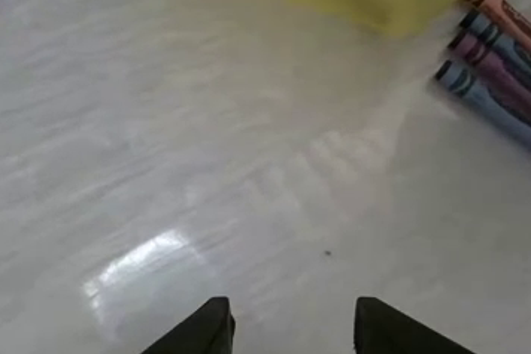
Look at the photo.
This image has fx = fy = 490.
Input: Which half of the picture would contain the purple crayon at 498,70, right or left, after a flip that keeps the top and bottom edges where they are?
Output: Left
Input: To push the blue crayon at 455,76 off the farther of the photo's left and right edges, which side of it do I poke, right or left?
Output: Right
